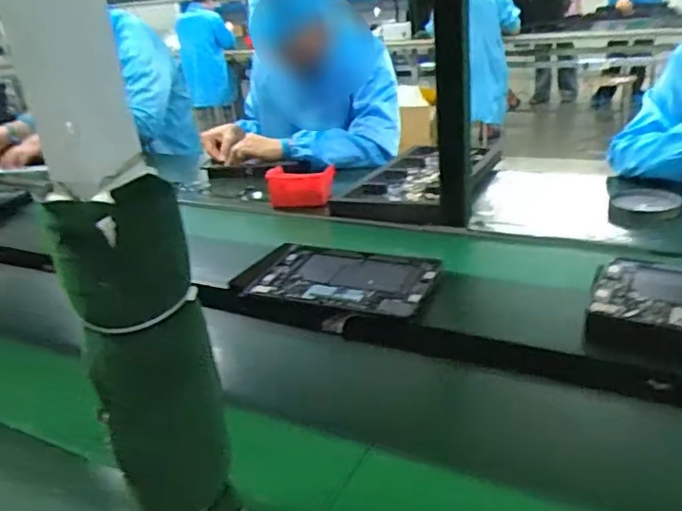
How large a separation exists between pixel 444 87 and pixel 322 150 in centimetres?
43.3

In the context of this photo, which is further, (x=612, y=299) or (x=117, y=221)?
(x=612, y=299)

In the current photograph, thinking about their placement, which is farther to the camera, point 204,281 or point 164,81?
point 164,81

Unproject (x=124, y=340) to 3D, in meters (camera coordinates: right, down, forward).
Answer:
(-0.132, 0.052, 0.363)

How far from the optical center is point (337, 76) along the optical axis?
4.447ft

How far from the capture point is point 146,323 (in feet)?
1.191

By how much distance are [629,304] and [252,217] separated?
667mm

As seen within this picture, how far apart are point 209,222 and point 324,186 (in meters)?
0.225

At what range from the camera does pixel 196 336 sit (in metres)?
0.410

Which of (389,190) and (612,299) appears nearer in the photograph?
(612,299)

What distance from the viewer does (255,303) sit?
31.93 inches

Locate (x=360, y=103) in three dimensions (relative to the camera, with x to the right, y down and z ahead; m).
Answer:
(0.044, -0.346, 1.344)

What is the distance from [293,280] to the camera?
858mm

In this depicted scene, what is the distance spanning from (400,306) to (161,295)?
443 mm

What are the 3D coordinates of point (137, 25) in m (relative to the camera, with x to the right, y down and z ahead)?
(-0.515, -0.582, 1.496)

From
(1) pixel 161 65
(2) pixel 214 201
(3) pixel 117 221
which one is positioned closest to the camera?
(3) pixel 117 221

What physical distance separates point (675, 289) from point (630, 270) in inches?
2.46

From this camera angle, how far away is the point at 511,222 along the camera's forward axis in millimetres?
1767

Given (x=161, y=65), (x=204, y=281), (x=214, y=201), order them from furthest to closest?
(x=161, y=65) → (x=214, y=201) → (x=204, y=281)

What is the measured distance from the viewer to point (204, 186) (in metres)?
1.267

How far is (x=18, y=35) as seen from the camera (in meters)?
0.303

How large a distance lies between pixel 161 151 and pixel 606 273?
120.4cm

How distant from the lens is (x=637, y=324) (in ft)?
2.190
